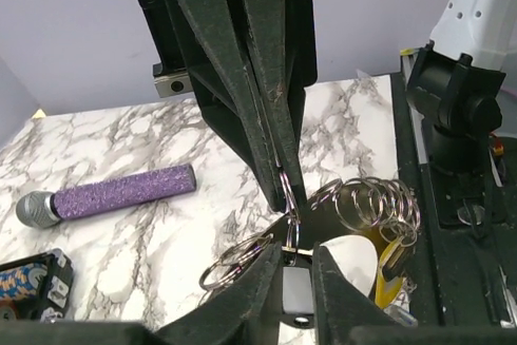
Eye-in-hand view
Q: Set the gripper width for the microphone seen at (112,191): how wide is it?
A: 41 mm
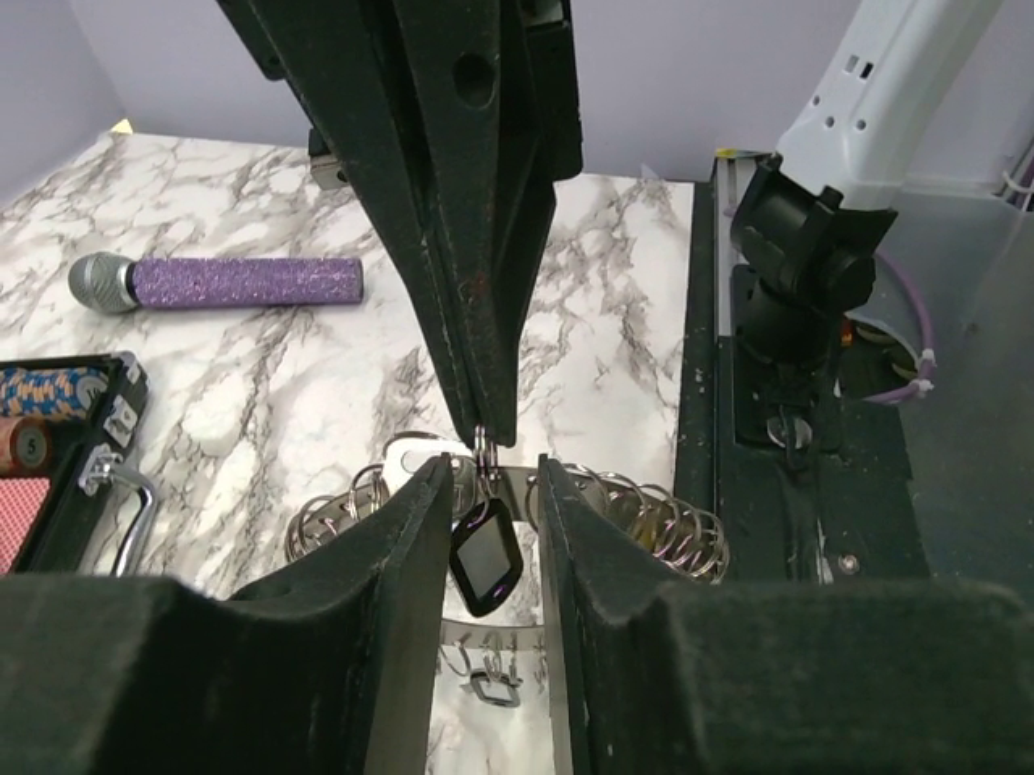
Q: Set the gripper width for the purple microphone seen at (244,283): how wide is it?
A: 41 mm
